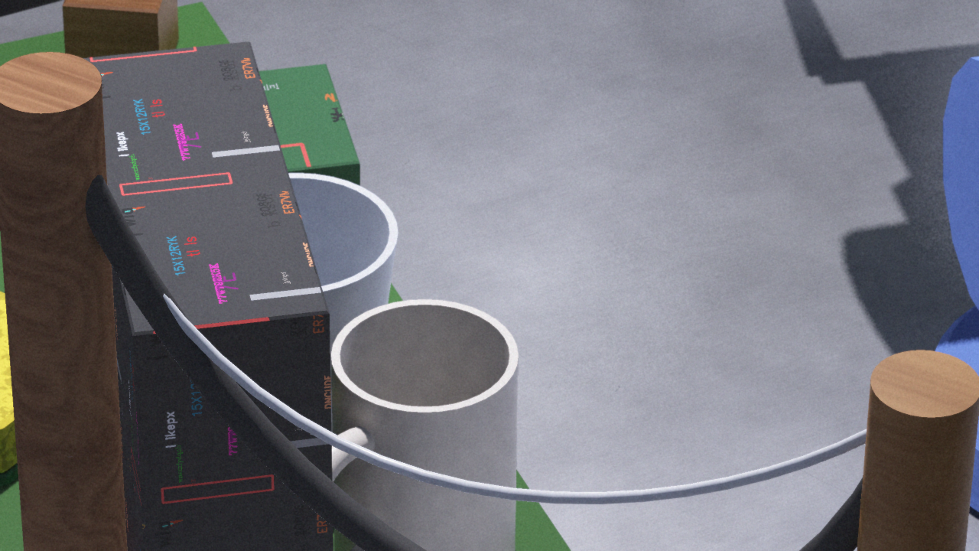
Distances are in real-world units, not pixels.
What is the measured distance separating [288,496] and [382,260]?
21.1 cm

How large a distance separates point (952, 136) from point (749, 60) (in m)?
0.278

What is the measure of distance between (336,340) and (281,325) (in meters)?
0.200

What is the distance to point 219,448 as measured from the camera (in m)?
1.272

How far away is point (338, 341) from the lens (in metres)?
1.448

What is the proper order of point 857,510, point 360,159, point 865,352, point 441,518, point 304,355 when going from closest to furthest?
point 857,510
point 304,355
point 441,518
point 865,352
point 360,159

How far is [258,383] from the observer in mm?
1260

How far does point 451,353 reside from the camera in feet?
4.846

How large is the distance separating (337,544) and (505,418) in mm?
87

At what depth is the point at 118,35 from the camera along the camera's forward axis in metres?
1.731

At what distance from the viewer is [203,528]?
50.74 inches

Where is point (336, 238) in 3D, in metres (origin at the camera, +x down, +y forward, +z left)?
(-0.014, 1.534, 0.057)

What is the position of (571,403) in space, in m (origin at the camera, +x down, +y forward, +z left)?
(0.049, 1.574, -0.031)

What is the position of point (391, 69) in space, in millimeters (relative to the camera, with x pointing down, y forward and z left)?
(-88, 1763, 42)

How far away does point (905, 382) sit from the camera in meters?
0.934

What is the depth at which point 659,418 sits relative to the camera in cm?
156.7

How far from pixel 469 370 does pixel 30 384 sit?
16.63 inches

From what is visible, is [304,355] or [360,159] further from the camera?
[360,159]

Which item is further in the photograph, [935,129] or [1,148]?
[935,129]

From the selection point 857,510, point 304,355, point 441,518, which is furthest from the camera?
point 441,518

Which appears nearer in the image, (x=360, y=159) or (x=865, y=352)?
(x=865, y=352)

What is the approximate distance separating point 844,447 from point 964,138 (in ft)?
1.806

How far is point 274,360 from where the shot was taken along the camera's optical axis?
4.121 feet
